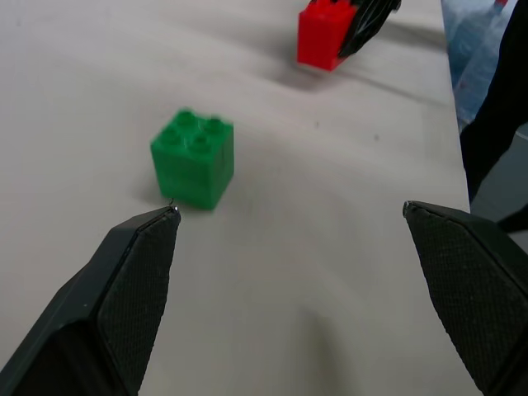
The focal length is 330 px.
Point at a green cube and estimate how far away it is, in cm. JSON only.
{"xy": [192, 159], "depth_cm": 15.9}
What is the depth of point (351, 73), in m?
0.308
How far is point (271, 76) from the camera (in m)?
0.295
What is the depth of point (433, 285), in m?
0.086
